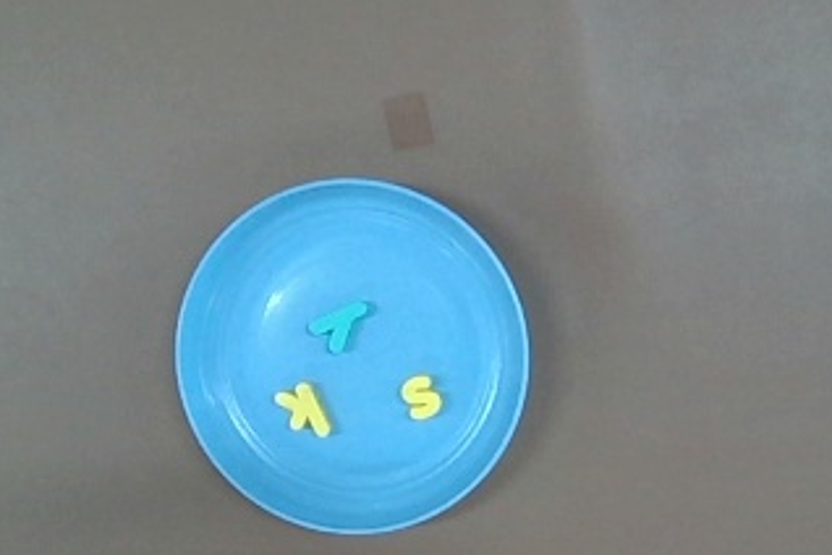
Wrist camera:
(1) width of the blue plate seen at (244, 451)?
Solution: 20.0 cm.
